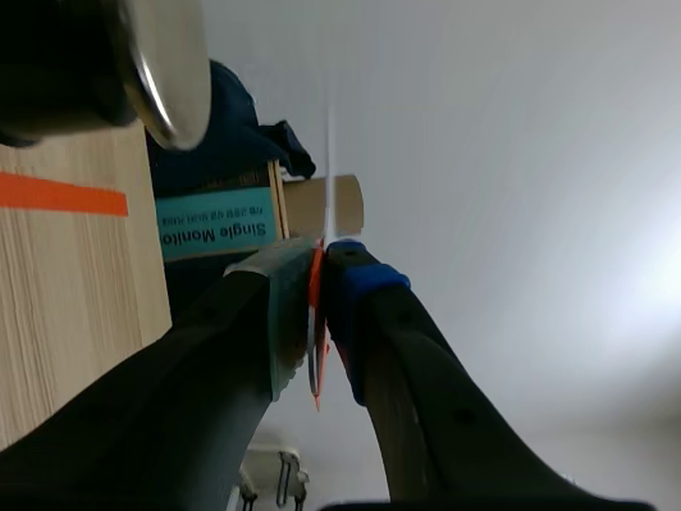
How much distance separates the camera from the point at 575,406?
206.2 cm

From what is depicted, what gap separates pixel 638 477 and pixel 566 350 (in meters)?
0.98

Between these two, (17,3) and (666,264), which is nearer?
(17,3)

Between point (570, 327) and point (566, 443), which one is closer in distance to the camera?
point (570, 327)

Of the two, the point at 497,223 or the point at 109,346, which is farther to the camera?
the point at 497,223

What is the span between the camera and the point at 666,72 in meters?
0.97

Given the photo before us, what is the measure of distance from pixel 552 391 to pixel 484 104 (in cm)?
137.3

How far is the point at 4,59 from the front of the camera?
0.304 feet

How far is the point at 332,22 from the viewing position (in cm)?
89.2

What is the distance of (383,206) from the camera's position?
119.7 centimetres

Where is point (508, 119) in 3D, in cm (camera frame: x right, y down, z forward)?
(35.8, -28.9, 103.9)

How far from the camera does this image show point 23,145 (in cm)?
10.9

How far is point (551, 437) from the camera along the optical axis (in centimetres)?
227.5

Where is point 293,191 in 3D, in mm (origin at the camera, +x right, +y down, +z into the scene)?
(-55, -77, 604)

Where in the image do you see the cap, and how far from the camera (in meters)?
[156,30], 0.094 meters

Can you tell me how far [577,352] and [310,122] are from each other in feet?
4.31

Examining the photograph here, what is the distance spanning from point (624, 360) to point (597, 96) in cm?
119.2

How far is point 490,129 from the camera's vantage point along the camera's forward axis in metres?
1.05
